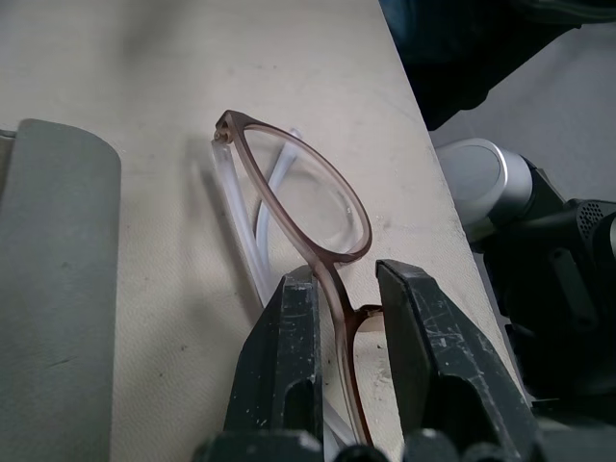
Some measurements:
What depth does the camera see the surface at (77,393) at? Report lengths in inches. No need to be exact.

approximately 3in

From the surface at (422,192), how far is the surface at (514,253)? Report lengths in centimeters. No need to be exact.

approximately 19cm

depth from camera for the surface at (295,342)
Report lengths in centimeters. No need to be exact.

approximately 7cm

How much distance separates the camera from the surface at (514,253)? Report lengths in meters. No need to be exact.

approximately 0.30m

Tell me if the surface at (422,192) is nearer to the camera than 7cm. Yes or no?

no

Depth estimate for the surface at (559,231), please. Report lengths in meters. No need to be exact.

approximately 0.26m

